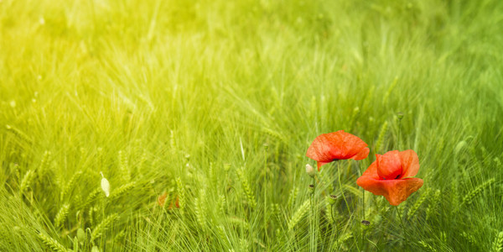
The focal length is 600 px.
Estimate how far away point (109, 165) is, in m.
0.85
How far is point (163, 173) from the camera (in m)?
0.86
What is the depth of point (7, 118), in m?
0.97
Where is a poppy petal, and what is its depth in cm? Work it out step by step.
Position in the image: (388, 186)
Opposite edges: (356, 180), (417, 190)
Size in the image = sqrt((417 - 356)^2 + (190 - 180)^2) = 62 px
Actual size: about 6.9 cm
Distance from the camera = focal length * actual size / size in the image = 600 * 6.9 / 62 = 66.8 cm
